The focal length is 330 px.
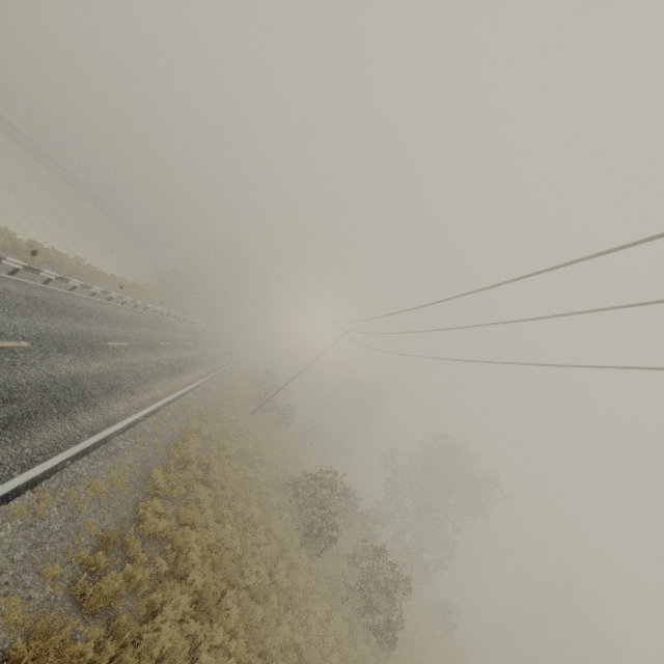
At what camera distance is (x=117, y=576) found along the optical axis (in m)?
6.92

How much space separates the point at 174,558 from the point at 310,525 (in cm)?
1021

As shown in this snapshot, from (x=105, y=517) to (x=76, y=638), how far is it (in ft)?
9.20

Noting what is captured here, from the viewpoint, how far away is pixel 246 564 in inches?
436

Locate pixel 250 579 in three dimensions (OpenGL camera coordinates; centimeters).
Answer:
(-264, -804, -1078)

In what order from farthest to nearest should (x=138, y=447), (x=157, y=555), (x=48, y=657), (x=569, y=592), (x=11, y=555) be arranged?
1. (x=569, y=592)
2. (x=138, y=447)
3. (x=157, y=555)
4. (x=11, y=555)
5. (x=48, y=657)

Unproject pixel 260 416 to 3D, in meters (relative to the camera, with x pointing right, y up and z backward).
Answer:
(-7.06, -8.40, -32.97)

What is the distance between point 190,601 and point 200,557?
1579 mm

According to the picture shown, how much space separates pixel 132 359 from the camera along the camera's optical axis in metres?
16.4

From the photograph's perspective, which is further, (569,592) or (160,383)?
(569,592)

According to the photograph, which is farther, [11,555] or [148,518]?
[148,518]

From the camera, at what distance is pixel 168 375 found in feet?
63.6

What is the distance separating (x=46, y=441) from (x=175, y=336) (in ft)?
70.8

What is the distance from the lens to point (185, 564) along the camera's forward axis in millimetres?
8844

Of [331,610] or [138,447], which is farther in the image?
[331,610]

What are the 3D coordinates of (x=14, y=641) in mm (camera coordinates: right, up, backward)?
(-4748, -4624, -4957)

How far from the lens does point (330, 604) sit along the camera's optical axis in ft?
46.4

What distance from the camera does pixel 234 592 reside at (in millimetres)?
9930

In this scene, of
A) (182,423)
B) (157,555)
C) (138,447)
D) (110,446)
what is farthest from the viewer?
(182,423)
